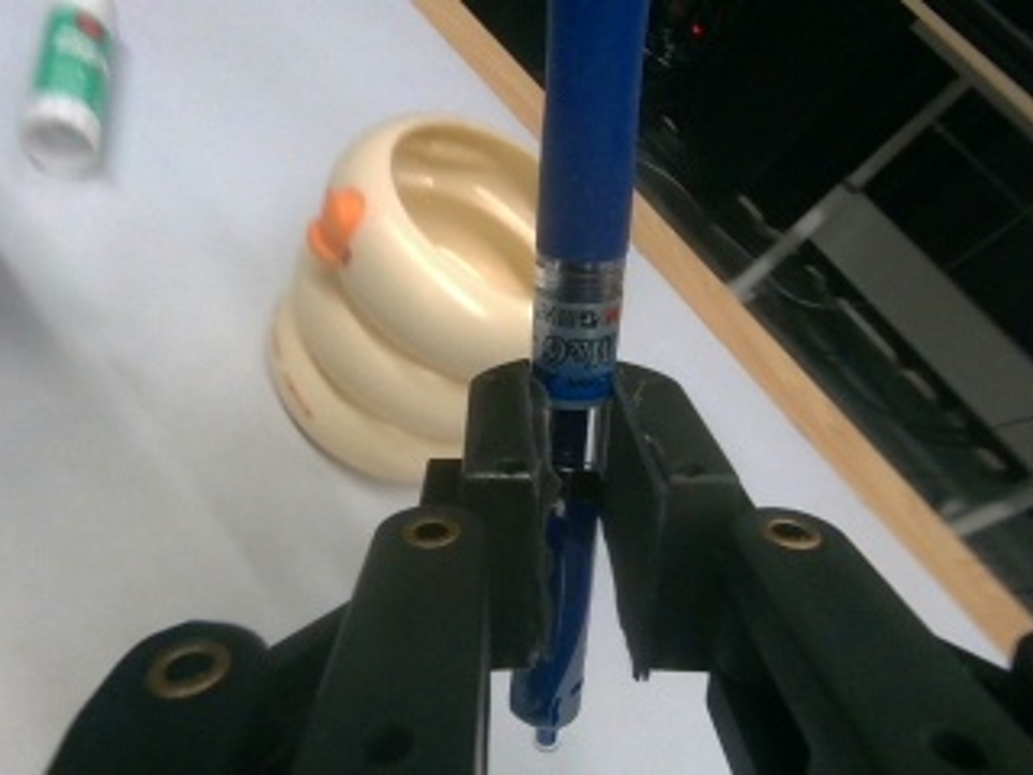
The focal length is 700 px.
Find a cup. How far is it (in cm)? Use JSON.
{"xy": [421, 308], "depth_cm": 19.1}
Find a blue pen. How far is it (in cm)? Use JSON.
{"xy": [585, 195], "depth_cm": 7.5}
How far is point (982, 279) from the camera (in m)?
1.502
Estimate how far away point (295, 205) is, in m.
0.319
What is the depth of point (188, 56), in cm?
34.2
